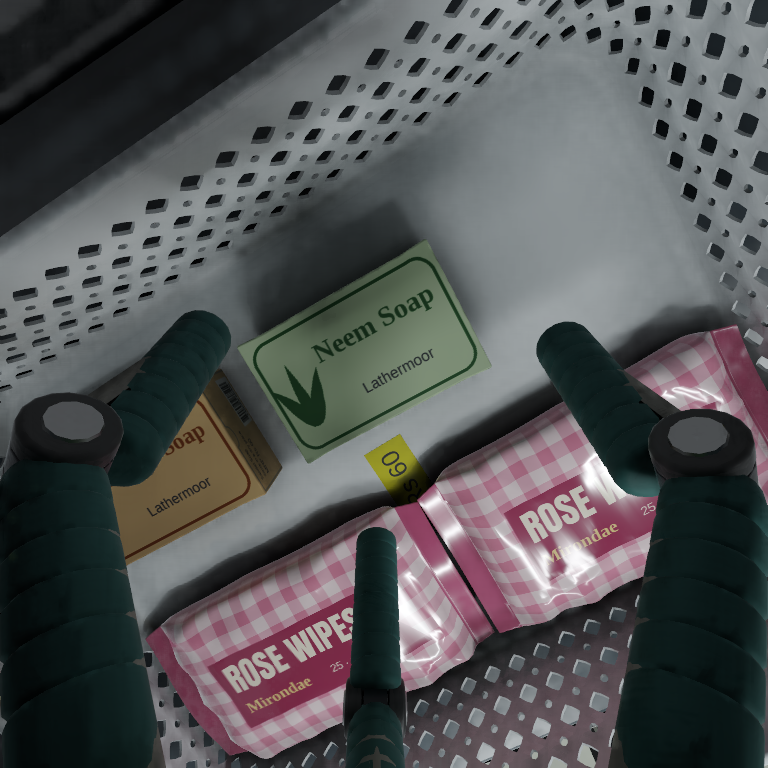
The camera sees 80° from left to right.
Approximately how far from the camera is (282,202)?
182 mm

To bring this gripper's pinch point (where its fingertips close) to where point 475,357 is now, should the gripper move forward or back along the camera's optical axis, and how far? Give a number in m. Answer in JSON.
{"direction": "forward", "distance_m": 0.046}

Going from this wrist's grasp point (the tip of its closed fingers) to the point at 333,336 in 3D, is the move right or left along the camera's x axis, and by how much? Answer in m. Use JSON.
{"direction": "left", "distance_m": 0.019}

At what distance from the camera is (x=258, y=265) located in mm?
201

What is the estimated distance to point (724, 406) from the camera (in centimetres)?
18.2

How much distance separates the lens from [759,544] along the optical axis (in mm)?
61

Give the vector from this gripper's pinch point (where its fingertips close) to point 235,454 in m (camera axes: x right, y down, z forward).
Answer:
(-0.060, 0.017, 0.056)

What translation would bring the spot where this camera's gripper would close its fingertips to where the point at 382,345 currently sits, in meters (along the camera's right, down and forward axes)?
(0.000, -0.027, 0.046)

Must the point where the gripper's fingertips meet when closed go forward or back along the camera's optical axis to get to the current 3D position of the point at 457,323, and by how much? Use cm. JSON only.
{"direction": "forward", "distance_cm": 4.4}

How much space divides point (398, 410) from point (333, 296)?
51 mm

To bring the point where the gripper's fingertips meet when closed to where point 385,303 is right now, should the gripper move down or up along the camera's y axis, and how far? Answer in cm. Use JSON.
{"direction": "up", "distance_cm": 4.2}

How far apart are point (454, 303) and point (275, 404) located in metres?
0.08

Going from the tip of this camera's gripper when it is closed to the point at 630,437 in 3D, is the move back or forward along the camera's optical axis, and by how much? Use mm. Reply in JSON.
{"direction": "back", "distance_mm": 50}

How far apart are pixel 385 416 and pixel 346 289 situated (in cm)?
5.1

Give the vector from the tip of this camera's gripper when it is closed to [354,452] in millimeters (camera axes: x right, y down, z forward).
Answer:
(-13, 20, 86)

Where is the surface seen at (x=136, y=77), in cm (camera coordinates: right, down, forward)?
(-10.3, -12.7, 19.0)

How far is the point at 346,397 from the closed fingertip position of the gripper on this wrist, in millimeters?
53

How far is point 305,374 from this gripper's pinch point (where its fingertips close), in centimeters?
6.0

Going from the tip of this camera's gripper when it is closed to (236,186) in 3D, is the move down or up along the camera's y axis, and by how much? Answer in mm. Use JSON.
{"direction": "up", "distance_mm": 79}

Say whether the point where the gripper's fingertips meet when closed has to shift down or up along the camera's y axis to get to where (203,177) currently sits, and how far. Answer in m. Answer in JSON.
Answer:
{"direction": "up", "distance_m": 0.076}
